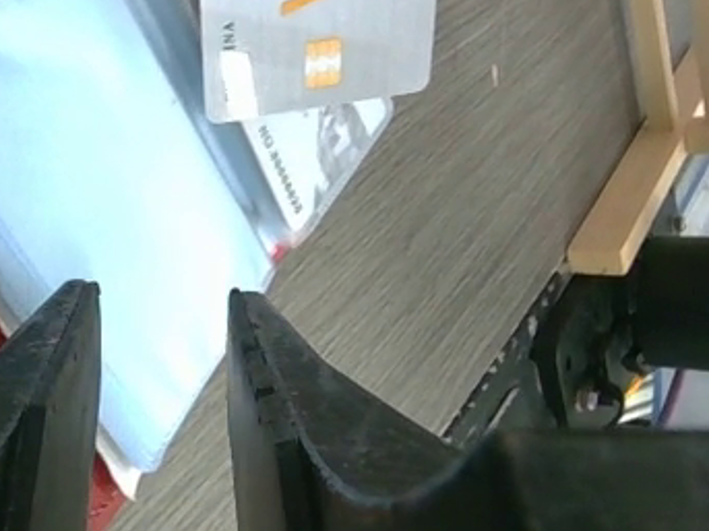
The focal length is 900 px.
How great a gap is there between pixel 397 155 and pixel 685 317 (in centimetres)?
19.8

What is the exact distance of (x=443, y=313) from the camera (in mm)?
318

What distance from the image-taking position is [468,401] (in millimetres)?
338

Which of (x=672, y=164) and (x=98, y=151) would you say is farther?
(x=672, y=164)

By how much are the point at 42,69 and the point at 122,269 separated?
4.2 centimetres

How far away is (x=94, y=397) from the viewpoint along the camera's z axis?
0.432ft

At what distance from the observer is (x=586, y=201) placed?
17.50 inches

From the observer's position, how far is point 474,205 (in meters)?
0.338

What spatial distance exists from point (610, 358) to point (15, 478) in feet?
1.250

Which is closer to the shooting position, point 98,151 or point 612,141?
point 98,151

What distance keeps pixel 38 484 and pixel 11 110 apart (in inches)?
3.49

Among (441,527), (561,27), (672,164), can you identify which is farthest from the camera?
(672,164)

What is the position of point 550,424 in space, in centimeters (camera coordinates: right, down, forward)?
(7.7, 6.4, 39.5)

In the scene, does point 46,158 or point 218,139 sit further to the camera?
point 218,139

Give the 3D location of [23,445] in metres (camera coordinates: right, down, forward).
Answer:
(-0.031, 0.017, 0.080)

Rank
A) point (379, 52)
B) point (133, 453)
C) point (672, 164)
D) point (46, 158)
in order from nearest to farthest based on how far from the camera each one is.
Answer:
point (46, 158) → point (133, 453) → point (379, 52) → point (672, 164)

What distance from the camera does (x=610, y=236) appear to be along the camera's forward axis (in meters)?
0.426

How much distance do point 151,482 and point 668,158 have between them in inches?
14.15

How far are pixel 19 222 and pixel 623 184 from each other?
1.204ft

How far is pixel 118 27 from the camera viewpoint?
168mm

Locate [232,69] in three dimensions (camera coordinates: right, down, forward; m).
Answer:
(-0.026, -0.041, 0.184)

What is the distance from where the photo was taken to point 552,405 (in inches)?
15.65

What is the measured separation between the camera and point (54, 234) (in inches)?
6.16
